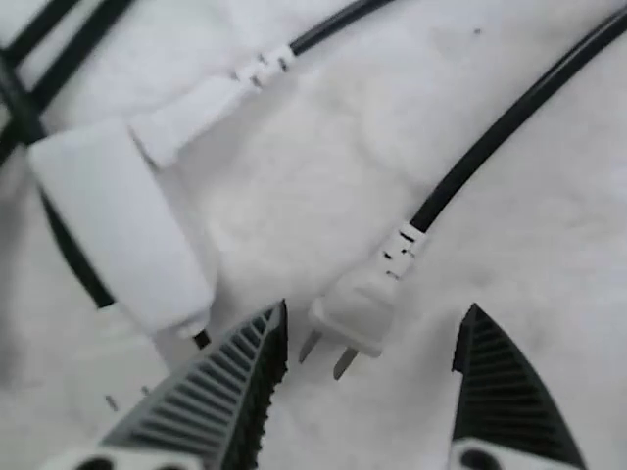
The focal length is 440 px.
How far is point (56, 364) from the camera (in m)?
0.146
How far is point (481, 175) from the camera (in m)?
0.120
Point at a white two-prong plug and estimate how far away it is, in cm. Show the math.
Pixel: (354, 312)
Endpoints: (332, 285), (394, 309)
Apparent size = √((394 - 332)² + (309 - 285)²) = 66 px
Real size ≈ 1.9 cm
Distance from the camera = focal length · real size / apparent size = 440 · 1.9 / 66 = 12.7 cm
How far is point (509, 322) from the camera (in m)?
0.140
